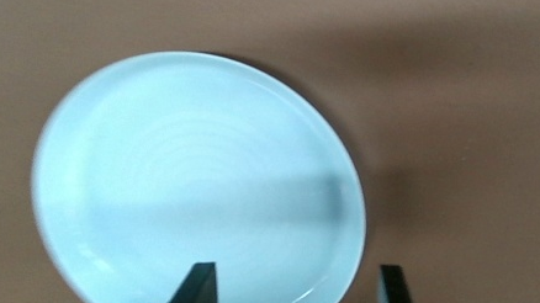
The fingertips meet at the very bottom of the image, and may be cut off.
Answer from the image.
What move in the plane normal to the approach direction makes the tool tip face the plate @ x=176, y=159 head-on?
Options: right 3.0 inches / up 0.9 inches | left 3.0 inches / down 0.9 inches | right 3.0 inches / down 0.9 inches | left 3.0 inches / up 0.9 inches
left 3.0 inches / up 0.9 inches
What forward advance puts the fingertips level with the plate?
Options: 2.8 inches | 4.4 inches
4.4 inches
